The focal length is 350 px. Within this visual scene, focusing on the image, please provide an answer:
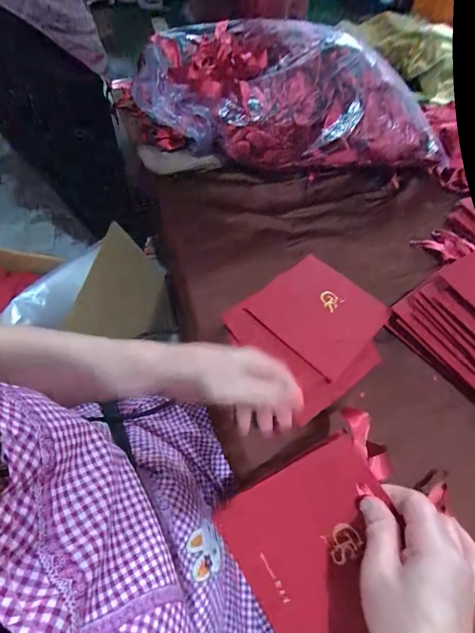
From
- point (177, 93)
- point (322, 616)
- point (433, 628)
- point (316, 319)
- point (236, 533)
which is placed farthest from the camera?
point (177, 93)

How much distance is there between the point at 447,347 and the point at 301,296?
0.593ft

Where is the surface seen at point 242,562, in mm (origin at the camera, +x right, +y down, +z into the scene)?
(5, 234, 332)

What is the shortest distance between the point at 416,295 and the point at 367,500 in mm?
257

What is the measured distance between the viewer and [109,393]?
0.31m

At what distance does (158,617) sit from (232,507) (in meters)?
0.15

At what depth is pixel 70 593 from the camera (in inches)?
6.44

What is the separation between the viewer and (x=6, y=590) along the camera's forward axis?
0.15m

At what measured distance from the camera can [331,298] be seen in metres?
0.45

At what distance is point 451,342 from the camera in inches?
16.23

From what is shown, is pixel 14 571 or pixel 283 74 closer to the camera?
pixel 14 571

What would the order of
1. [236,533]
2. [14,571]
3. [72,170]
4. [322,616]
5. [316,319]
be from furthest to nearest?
[72,170]
[316,319]
[236,533]
[322,616]
[14,571]

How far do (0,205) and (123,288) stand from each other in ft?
2.83

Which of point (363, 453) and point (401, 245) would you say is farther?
point (401, 245)

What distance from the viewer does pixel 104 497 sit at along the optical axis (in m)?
0.22

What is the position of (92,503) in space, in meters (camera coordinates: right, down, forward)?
(-0.087, 0.112, 0.209)

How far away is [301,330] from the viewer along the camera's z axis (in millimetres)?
433

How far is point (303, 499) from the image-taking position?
0.33 m

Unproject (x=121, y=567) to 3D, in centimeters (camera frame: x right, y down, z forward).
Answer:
(-7.3, 15.9, 22.2)

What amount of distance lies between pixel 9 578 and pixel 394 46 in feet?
3.55

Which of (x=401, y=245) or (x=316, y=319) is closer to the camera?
(x=316, y=319)

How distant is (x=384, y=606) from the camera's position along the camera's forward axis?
0.687 ft

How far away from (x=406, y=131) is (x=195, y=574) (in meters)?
0.66
